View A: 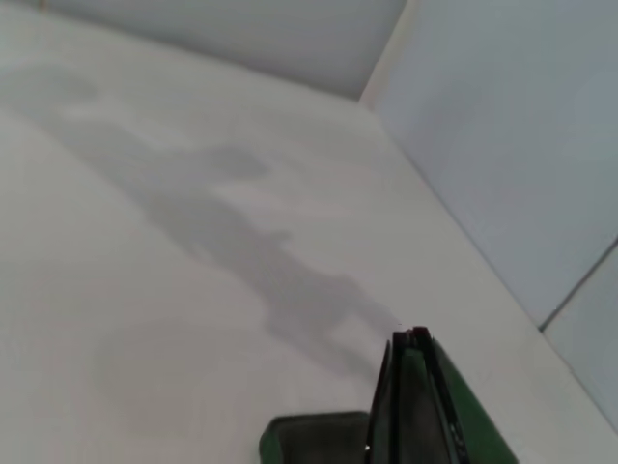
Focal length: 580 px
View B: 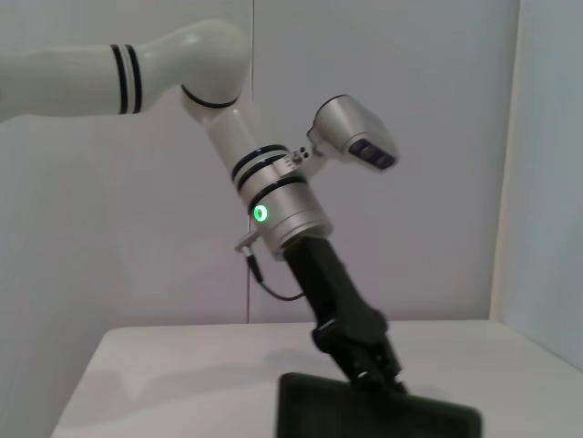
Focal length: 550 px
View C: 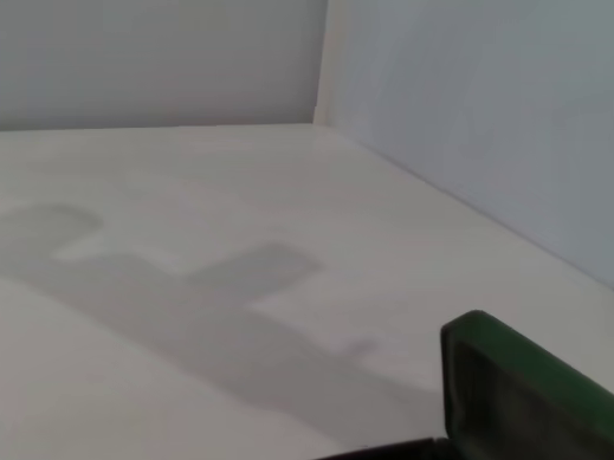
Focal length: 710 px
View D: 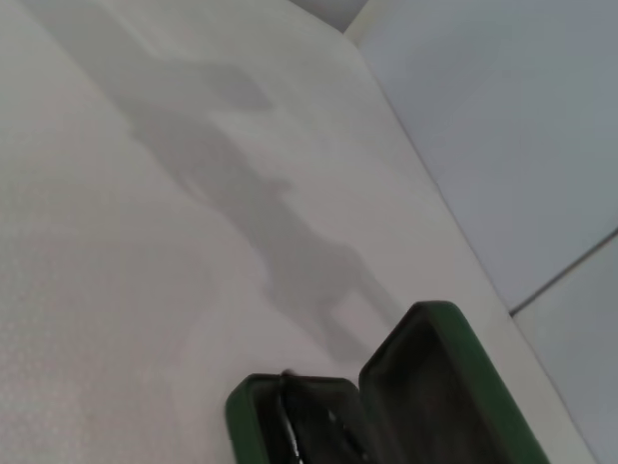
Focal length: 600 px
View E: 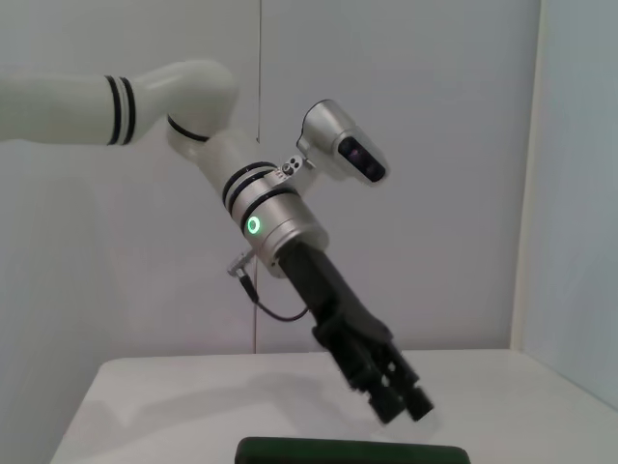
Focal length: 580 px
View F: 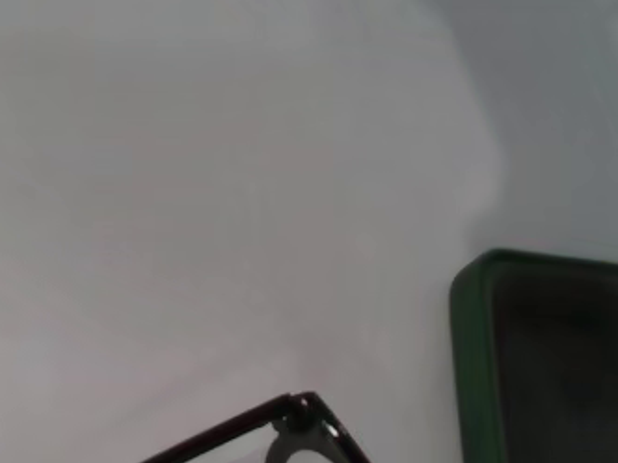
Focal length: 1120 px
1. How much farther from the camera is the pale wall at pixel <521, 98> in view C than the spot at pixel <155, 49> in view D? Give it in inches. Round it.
4 inches
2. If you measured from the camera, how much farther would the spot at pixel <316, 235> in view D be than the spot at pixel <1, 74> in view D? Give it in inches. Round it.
approximately 3 inches
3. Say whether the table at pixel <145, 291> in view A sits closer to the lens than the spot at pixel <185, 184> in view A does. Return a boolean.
true
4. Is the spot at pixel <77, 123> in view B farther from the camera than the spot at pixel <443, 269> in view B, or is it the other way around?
the spot at pixel <443, 269> in view B
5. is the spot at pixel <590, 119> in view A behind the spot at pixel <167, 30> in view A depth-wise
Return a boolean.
false
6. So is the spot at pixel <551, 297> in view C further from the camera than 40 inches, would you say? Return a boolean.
false
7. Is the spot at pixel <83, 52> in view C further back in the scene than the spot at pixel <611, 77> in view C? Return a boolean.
true
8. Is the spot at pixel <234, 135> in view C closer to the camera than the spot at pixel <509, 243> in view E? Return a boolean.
true
